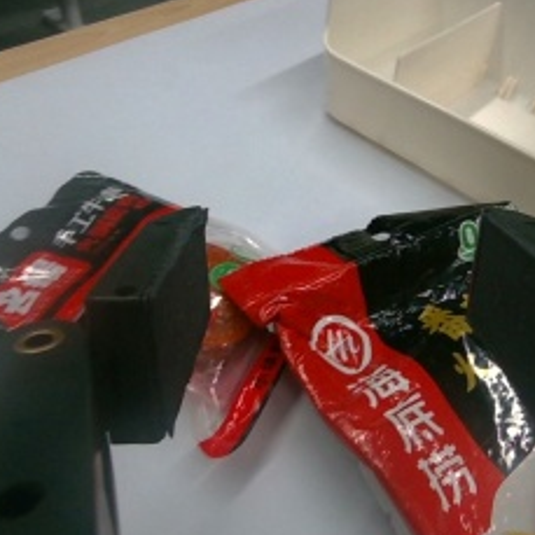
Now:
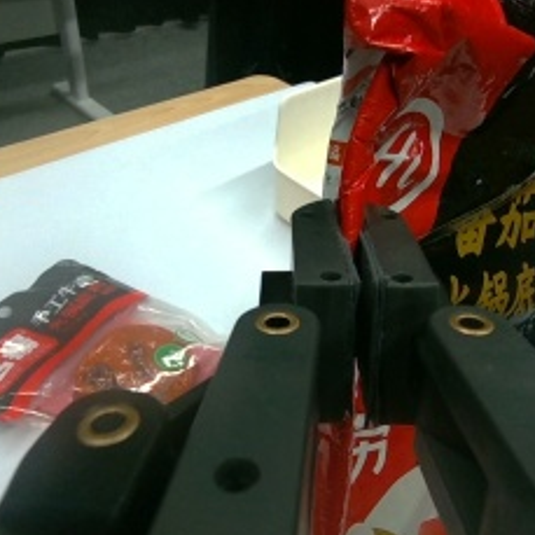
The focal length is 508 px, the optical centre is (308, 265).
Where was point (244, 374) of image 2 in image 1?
on the gripper
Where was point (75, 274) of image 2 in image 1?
[100, 187]
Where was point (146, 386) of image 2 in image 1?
hidden
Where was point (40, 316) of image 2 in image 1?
[64, 236]
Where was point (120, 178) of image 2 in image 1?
[138, 80]
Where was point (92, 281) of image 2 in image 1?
[120, 194]
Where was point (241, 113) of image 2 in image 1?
[269, 6]
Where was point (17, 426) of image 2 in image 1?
hidden
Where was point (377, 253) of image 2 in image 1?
on the gripper
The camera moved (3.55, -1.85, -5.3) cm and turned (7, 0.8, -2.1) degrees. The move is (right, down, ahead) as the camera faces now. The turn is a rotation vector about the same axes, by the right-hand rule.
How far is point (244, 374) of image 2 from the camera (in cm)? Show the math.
Same point in image 1: it moves with the camera, so can't triangulate
Estimated depth ≈ 6.4 cm
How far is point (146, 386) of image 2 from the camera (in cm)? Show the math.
Same point in image 1: hidden, so can't triangulate
Estimated depth ≈ 25.4 cm
